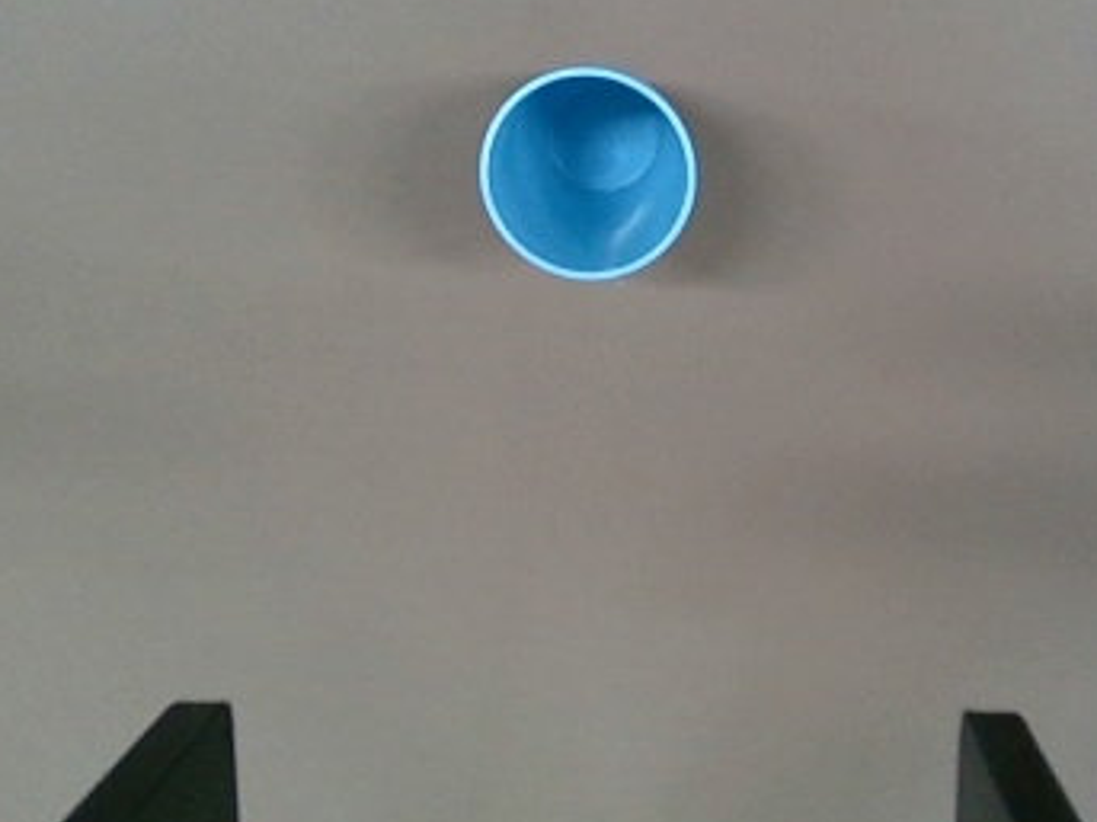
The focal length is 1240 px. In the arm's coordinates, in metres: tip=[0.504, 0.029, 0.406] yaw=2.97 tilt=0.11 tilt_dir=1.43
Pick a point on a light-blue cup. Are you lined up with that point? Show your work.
Light-blue cup: at (586, 151)
Where the gripper would land: (648, 255)
Offset right in the picture ≈ -0.028 m
Offset up in the picture ≈ 0.028 m
Picture right, in the arm's axes = (cos(yaw), sin(yaw)) = (cos(2.97), sin(2.97)) = (-0.985, 0.171)
Picture up, in the arm's axes = (-sin(yaw), cos(yaw)) = (-0.171, -0.985)
Move = offset right * picture right + offset up * picture up = -0.028 * (-0.985, 0.171) + 0.028 * (-0.171, -0.985) = (0.023, -0.032) m
Goal = tip + move = (0.504, 0.029) + (0.023, -0.032) = (0.527, -0.003) m
Length of the move = sqrt(0.023^2 + (-0.032)^2) = 0.039 m
Lined up (within 0.02 m)? 0.039 >= 0.02, so no
